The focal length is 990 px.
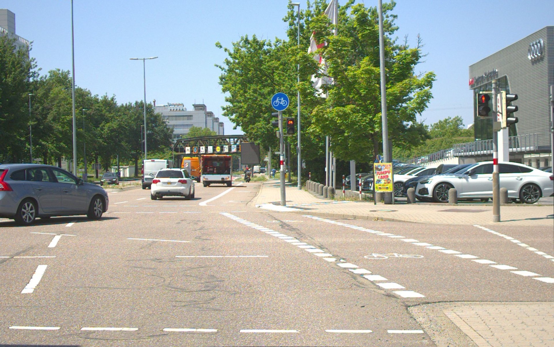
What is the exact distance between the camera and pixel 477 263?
13.9 m

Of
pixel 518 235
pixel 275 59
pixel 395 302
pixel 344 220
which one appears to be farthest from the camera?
pixel 275 59

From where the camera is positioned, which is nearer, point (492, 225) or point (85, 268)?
point (85, 268)

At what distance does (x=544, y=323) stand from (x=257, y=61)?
57.7m

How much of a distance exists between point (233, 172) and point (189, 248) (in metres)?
56.4

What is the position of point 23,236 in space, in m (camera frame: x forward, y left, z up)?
(19.53, 4.97, -1.30)

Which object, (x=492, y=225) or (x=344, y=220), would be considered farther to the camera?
(x=344, y=220)

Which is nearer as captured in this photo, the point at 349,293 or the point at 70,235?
the point at 349,293

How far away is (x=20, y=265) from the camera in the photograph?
13842 mm

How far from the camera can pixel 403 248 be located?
16.1 meters

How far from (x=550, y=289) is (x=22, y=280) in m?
6.30

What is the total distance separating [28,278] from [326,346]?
573cm

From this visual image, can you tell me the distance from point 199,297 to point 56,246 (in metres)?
6.91

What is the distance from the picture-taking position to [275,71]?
65.5m

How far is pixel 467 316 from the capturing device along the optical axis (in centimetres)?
946

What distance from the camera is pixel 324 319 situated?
9.23m

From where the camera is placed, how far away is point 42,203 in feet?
77.0

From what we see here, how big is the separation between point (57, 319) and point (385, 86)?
24.8 m

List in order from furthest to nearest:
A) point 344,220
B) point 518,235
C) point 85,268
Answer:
point 344,220
point 518,235
point 85,268

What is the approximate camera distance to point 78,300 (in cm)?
1048

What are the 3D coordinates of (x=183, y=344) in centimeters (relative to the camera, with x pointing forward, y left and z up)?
(809, 75, -142)

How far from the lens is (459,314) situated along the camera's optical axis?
9.57m

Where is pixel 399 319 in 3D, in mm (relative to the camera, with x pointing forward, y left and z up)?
(9251, -1160, -1390)
